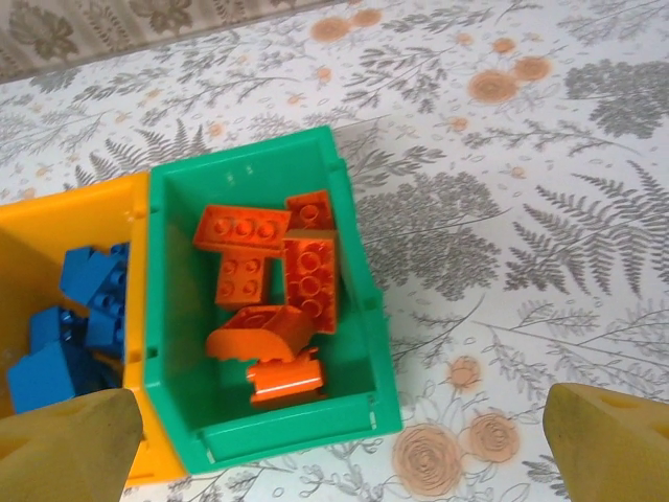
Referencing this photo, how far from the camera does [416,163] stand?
333 mm

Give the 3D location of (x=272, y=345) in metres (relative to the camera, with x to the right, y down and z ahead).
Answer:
(-0.037, 0.054, 0.233)

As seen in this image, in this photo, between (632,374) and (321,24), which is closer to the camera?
(632,374)

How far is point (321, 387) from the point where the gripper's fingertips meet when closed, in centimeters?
17.1

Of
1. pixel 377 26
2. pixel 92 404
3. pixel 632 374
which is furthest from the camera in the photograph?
pixel 377 26

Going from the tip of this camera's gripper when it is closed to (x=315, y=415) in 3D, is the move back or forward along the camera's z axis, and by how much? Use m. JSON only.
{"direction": "forward", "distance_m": 0.120}

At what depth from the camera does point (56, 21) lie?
45.0 centimetres

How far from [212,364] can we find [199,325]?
1.10 inches

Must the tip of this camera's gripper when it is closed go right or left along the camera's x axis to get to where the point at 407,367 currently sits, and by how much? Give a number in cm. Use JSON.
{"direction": "right", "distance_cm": 4.3}

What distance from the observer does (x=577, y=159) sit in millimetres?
314

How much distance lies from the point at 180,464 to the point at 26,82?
1.543 feet

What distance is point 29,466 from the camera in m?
0.062

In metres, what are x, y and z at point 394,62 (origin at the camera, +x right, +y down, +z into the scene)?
(0.055, -0.181, 0.391)

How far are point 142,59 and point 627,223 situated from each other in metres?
0.489

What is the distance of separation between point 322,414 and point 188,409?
2.79 inches

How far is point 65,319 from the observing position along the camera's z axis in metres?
0.274

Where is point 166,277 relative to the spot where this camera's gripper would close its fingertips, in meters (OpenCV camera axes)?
(-0.096, -0.021, 0.133)

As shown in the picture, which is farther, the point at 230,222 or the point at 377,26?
the point at 377,26

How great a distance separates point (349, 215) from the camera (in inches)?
8.95

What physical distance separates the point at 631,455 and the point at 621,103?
0.359m

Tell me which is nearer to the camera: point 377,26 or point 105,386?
point 105,386

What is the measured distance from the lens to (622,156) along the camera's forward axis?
310 millimetres

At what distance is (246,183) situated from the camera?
275 millimetres

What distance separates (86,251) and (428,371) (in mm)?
249

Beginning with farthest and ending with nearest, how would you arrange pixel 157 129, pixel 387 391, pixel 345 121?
pixel 157 129, pixel 345 121, pixel 387 391

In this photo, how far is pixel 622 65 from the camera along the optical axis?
35.1cm

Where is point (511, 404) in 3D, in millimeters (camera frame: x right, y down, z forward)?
(104, 92, 243)
